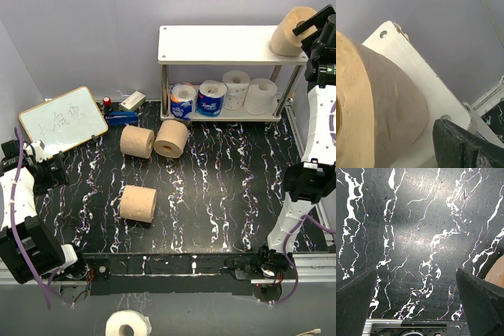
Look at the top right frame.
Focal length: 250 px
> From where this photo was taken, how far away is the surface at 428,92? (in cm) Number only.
24.9
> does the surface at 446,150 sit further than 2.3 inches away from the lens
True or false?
true
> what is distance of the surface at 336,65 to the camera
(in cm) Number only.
15.0
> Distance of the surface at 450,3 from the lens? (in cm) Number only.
40.4
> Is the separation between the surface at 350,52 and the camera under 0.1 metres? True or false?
false
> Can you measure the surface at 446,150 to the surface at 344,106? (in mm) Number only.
67
